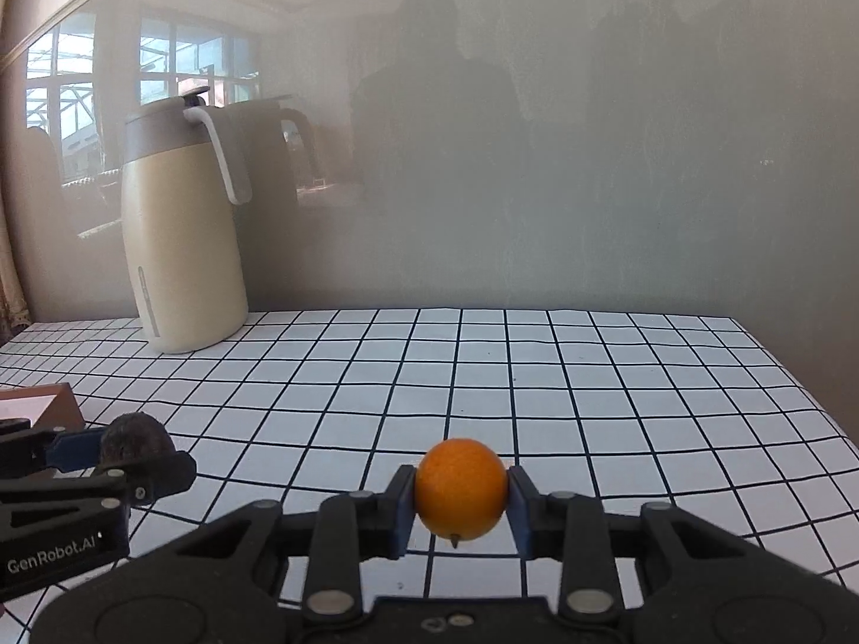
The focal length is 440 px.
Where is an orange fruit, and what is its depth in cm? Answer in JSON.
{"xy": [461, 487], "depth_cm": 11.3}
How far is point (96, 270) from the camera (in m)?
0.526
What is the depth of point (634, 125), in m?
0.406
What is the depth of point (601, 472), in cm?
25.4
